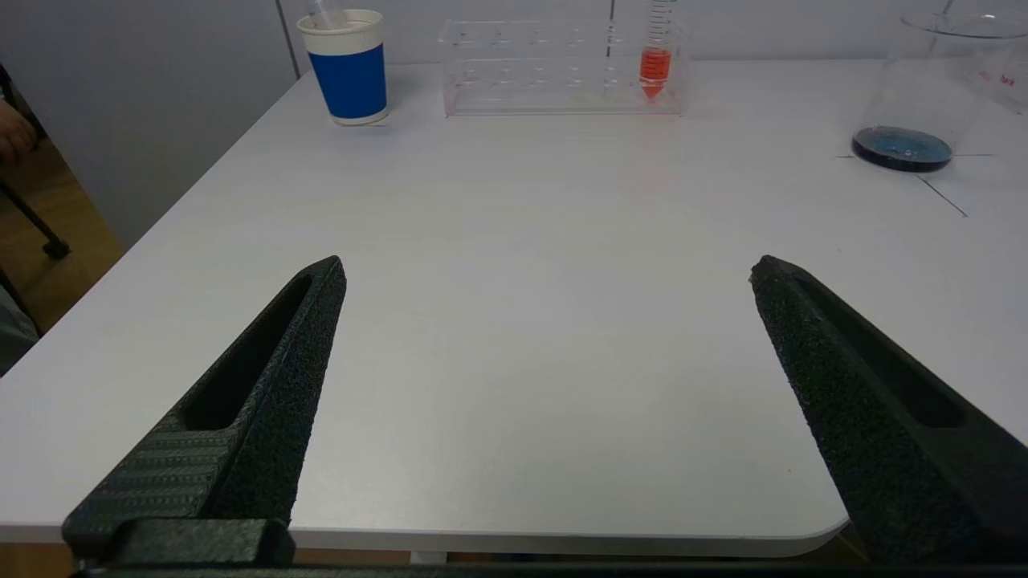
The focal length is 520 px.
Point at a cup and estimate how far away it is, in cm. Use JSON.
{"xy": [344, 49], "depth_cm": 47.2}
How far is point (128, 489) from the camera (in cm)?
6.6
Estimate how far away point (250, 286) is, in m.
0.332
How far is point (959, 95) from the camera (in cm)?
38.3
